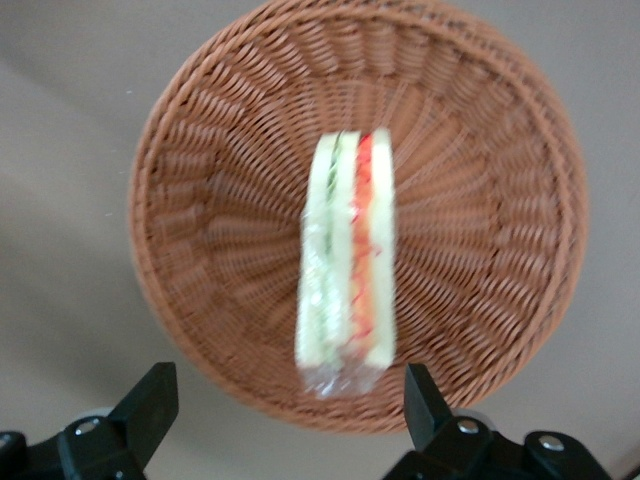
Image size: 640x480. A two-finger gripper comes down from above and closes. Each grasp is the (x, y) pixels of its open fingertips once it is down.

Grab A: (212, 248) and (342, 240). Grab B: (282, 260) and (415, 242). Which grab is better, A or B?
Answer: B

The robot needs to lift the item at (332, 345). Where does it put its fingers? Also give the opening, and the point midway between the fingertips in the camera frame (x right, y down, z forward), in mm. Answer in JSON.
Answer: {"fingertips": [[278, 292], [416, 312]], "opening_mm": 77, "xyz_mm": [13, 32, 215]}

